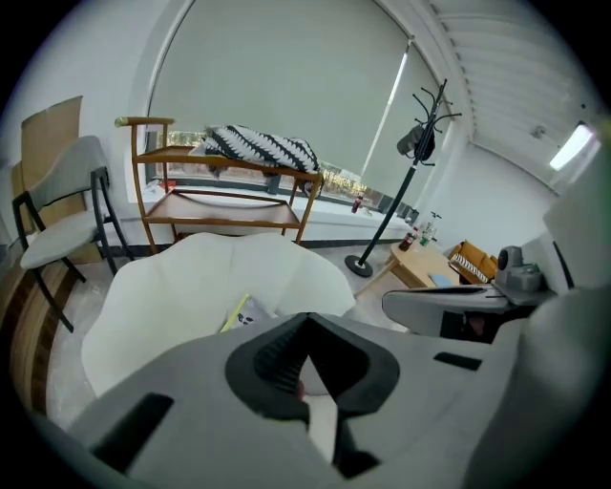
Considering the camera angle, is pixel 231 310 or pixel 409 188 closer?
pixel 231 310

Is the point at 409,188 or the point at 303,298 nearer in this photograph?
the point at 303,298

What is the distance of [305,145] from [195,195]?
60.3 centimetres

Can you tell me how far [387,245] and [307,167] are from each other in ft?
6.62

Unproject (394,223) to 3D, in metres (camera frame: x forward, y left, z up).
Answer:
(1.868, -1.254, 0.322)

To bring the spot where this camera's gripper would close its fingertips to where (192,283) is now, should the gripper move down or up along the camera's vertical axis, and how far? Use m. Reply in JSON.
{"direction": "down", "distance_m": 0.057}

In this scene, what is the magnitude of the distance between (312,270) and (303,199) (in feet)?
2.97

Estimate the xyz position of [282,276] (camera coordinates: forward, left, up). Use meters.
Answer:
(0.483, 0.085, -0.103)

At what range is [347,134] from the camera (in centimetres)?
103.0

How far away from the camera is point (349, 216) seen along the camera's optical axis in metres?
1.30

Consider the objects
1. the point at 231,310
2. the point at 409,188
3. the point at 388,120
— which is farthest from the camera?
the point at 409,188

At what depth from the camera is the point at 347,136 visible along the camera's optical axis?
1.04m

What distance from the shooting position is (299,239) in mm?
690

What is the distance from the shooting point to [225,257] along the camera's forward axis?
1.438 ft

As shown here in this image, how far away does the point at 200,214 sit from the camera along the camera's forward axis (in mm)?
487

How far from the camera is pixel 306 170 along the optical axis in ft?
1.52

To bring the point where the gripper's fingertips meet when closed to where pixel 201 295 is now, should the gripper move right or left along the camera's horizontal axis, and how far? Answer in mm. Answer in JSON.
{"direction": "left", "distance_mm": 327}

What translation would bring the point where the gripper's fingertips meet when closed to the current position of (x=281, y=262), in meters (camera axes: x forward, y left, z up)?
(0.385, 0.097, -0.001)

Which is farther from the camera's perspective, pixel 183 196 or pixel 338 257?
pixel 338 257

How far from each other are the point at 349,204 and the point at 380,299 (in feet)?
3.51

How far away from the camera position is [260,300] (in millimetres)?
450

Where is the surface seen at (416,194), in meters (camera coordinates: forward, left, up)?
(2.084, -1.910, 0.909)

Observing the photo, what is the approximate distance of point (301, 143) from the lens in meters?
0.43

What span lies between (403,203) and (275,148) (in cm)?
251.3

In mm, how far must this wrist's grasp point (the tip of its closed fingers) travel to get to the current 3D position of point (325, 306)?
385

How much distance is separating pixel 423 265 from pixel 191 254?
1.14 meters

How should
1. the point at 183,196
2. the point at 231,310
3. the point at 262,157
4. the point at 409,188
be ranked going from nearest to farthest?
the point at 262,157
the point at 231,310
the point at 183,196
the point at 409,188
